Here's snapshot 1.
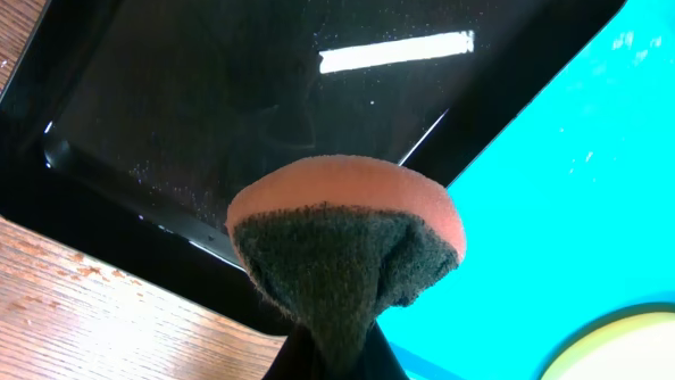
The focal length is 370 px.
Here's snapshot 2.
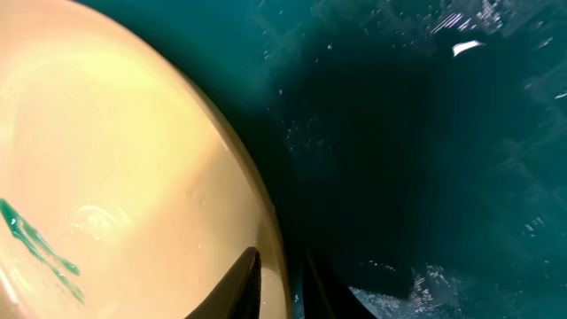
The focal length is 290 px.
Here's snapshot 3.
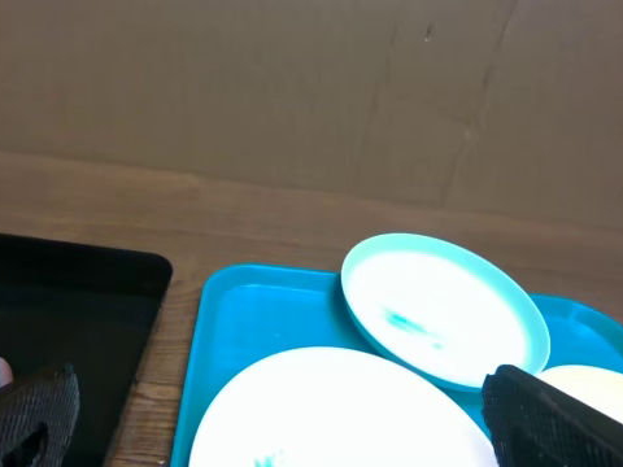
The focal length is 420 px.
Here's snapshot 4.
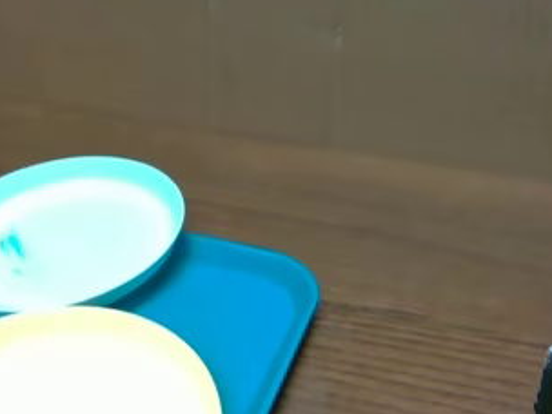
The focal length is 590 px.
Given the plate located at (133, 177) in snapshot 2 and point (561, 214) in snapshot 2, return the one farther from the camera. plate located at (133, 177) in snapshot 2
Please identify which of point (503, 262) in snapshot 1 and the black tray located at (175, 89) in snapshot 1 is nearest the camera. black tray located at (175, 89) in snapshot 1
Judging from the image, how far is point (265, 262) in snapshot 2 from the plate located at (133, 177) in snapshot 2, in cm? 5.7
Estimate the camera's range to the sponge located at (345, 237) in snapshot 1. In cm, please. 6.7
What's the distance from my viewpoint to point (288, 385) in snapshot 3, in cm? 29.6
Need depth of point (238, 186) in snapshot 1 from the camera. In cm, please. 22.1
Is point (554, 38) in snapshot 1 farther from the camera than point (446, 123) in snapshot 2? Yep
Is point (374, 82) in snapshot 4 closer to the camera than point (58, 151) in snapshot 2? Nope
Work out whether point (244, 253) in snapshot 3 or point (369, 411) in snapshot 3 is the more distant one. point (244, 253) in snapshot 3
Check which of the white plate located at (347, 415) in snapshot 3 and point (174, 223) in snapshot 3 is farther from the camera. point (174, 223) in snapshot 3
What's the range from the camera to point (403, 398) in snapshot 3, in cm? 30.3
